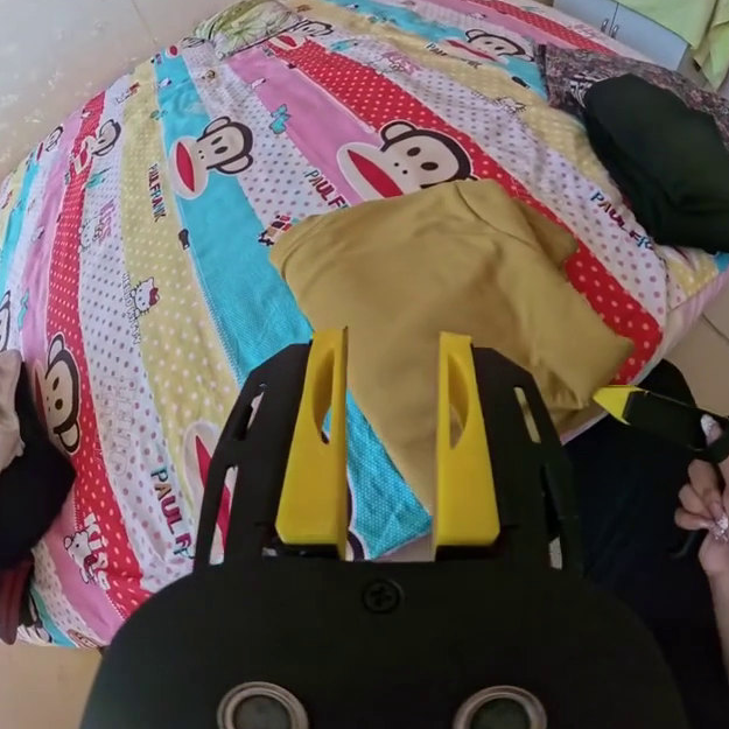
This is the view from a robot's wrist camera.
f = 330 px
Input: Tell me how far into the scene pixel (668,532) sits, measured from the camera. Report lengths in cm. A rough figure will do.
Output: 24 centimetres
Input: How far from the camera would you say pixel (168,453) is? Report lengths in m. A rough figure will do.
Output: 0.34 metres
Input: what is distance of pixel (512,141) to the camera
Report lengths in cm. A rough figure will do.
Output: 40 centimetres
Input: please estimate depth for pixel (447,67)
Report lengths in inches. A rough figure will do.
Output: 19 inches
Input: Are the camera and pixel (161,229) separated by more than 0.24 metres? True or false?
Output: true
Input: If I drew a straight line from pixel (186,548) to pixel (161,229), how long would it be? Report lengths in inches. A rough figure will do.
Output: 18 inches
